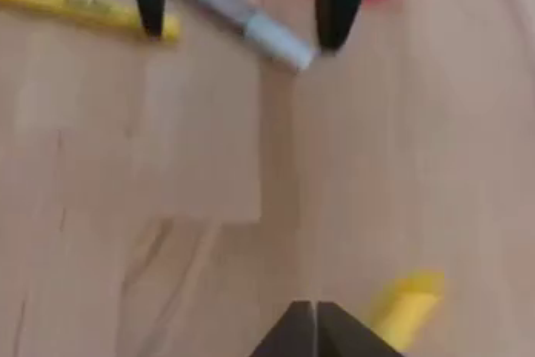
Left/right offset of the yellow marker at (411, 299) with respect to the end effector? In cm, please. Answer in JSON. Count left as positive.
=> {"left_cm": -3.9}
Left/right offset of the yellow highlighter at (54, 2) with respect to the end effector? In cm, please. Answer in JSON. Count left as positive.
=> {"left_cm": 9.6}
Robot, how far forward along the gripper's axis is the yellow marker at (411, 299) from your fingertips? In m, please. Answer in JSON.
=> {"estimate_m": 0.056}
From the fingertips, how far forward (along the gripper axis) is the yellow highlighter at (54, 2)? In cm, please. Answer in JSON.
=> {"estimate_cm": 12.4}
